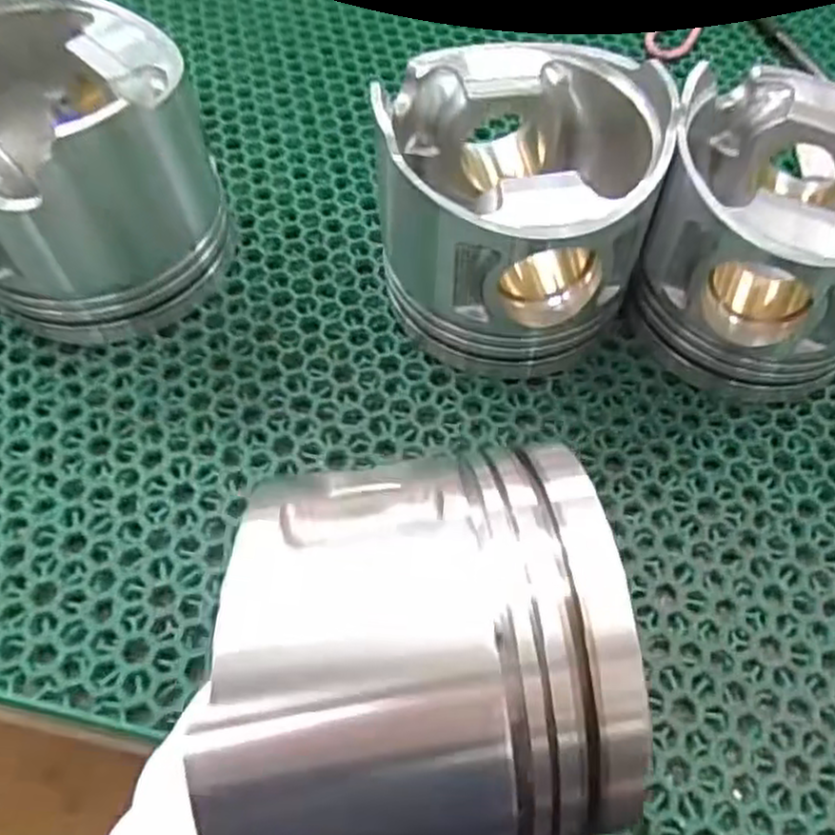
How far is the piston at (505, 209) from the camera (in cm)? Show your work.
Opposite edges: (524, 42), (524, 376)
Real span ≈ 14.2 cm
Apparent span = 376 − 42 = 334 px
Focal length ≈ 730 px
Distance from the camera = focal length × real span / apparent span = 730 × 14.2 / 334 = 31.0 cm
